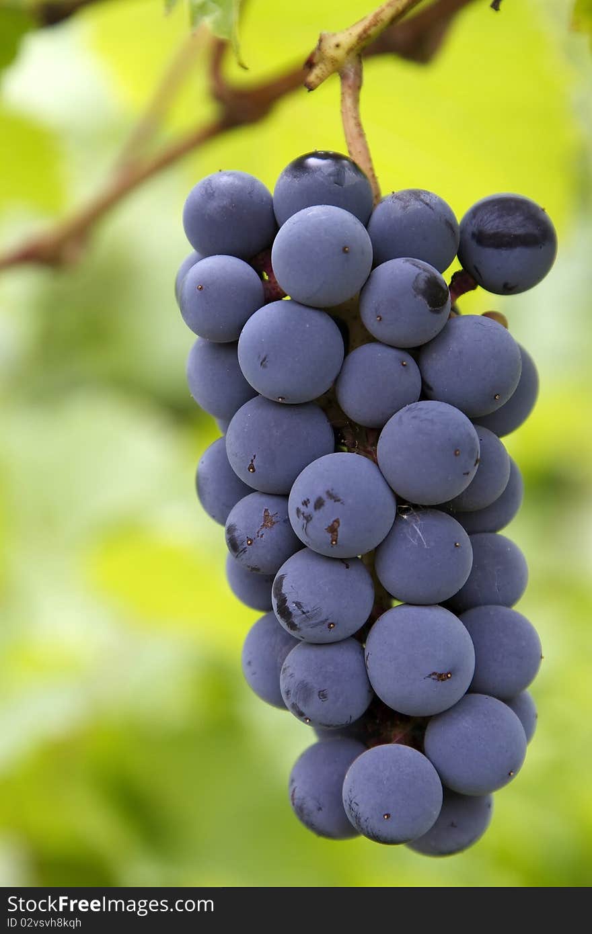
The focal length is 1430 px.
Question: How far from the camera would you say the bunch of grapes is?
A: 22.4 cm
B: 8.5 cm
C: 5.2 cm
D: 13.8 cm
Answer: A

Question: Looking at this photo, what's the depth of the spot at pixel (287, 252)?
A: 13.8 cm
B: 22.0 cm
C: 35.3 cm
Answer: B

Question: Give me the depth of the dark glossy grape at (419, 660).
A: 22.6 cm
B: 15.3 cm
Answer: A

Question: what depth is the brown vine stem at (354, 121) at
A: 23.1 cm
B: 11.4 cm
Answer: A

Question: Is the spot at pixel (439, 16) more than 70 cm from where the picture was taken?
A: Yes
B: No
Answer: B

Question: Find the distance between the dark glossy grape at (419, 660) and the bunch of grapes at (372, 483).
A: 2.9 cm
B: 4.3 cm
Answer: A

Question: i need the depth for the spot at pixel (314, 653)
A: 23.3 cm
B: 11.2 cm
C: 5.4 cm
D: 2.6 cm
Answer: A

